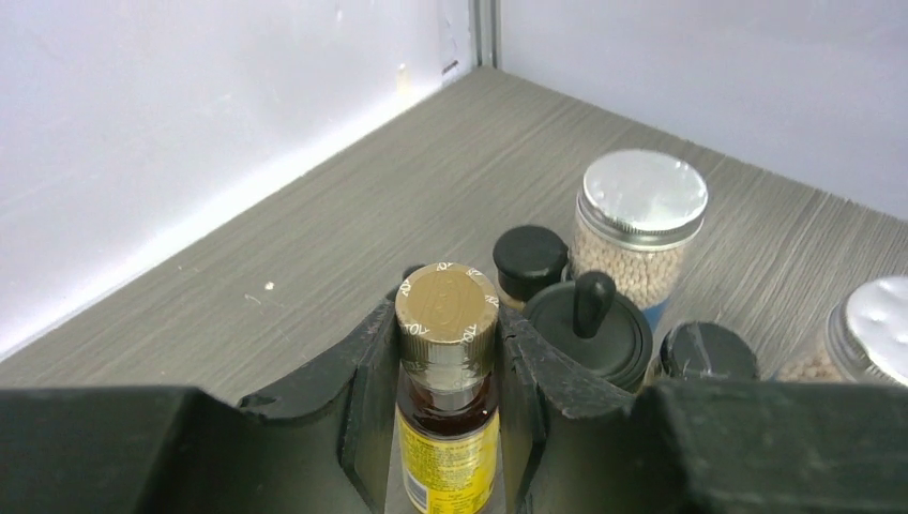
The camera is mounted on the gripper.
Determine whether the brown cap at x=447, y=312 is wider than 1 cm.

yes

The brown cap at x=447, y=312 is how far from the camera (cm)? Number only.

12.1

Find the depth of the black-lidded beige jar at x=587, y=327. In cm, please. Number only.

20.2

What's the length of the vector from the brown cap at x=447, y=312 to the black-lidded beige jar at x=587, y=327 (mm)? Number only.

102

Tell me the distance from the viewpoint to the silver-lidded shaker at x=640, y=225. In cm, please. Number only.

20.4

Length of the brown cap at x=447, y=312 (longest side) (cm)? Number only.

3.5

